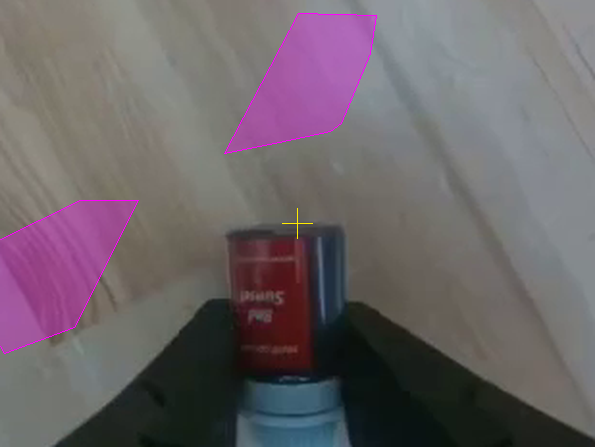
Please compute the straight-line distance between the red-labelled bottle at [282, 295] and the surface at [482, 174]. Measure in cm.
roughly 4.5 cm

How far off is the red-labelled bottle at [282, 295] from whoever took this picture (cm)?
roughly 9.6 cm

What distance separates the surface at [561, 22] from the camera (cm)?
roughly 11.6 cm

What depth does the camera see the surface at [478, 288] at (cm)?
roughly 11.5 cm

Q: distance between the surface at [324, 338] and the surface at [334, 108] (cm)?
roughly 4.1 cm

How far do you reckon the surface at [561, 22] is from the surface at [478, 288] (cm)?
roughly 4.9 cm

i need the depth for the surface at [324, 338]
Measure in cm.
roughly 9.7 cm

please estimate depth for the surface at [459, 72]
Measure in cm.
roughly 11.5 cm

